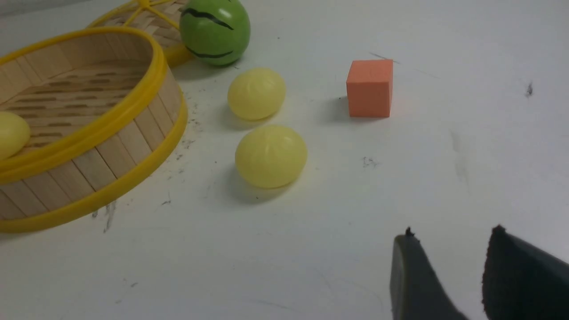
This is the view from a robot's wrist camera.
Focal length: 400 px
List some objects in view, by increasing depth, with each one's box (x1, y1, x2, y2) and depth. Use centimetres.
yellow ball: [235, 125, 308, 188], 28.4 cm
orange cube: [346, 60, 393, 117], 31.6 cm
yellow ball: [0, 112, 30, 160], 34.1 cm
yellow ball: [228, 68, 286, 120], 34.7 cm
round wooden basket: [0, 27, 187, 232], 38.1 cm
green ball: [179, 0, 250, 65], 40.5 cm
round wooden basket: [88, 0, 192, 68], 49.4 cm

